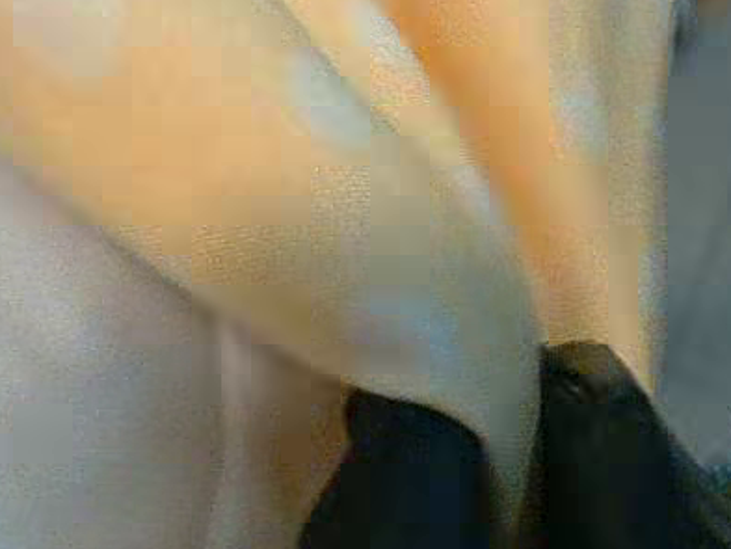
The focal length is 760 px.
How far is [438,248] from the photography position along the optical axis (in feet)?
0.22

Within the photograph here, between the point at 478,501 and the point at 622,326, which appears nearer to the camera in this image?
the point at 478,501

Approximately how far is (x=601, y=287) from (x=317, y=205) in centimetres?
4.6

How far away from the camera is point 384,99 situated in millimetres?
75

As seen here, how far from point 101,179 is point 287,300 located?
0.02 m

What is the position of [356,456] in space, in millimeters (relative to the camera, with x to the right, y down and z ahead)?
(-1, 16, 64)

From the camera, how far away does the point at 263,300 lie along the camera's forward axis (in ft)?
0.23

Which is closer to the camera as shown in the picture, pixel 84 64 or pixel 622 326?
pixel 84 64

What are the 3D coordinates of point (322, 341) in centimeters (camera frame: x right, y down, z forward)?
(-0.4, 0.6, 6.9)

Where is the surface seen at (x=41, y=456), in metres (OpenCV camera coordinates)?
(-0.035, 0.020, 0.086)

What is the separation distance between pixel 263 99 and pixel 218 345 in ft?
0.09

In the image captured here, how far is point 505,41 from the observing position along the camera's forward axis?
0.10 metres

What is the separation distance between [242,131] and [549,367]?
36 millimetres

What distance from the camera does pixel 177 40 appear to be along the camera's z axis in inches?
2.60

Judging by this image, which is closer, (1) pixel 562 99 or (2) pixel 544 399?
(2) pixel 544 399

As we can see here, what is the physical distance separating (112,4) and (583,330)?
64 millimetres

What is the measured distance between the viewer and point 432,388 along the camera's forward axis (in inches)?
2.61

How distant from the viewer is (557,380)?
70mm

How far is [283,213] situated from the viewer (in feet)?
0.22

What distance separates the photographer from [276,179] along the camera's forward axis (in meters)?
0.07
